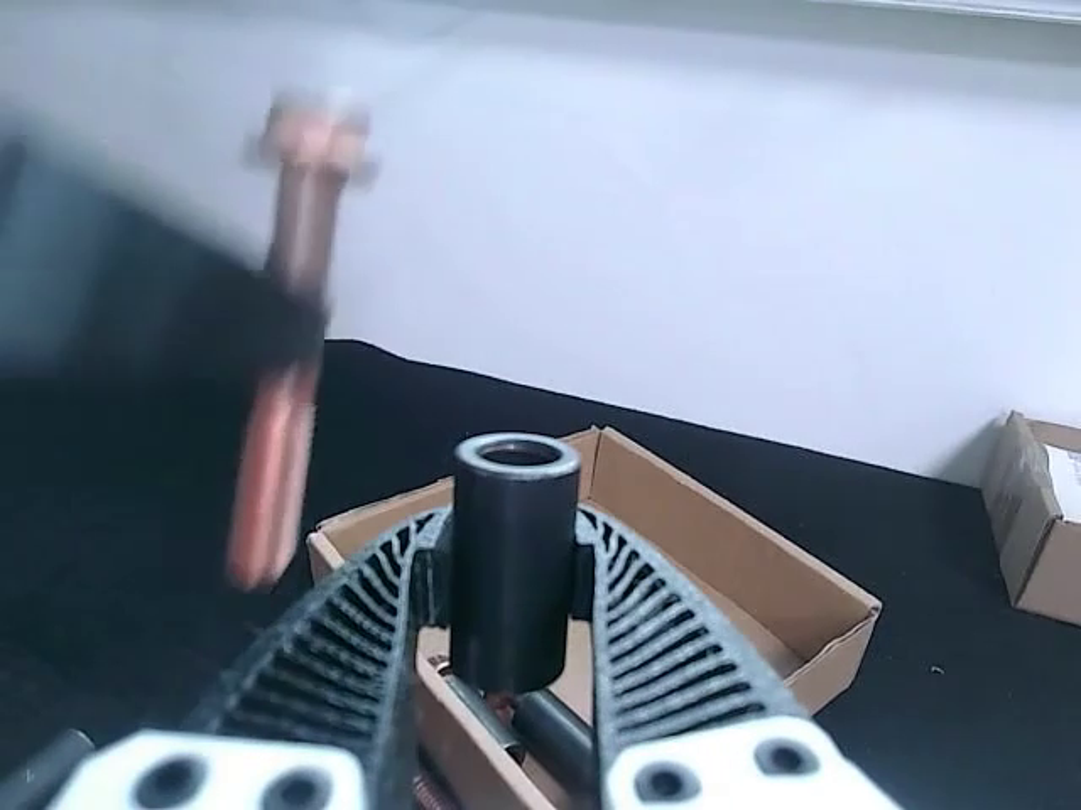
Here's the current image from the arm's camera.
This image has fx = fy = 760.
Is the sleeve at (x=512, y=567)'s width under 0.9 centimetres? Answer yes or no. no
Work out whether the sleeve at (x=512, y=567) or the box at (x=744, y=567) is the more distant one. the box
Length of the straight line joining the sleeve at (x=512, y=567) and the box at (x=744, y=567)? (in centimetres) 24.2 centimetres
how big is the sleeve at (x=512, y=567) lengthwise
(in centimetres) 4.2 centimetres
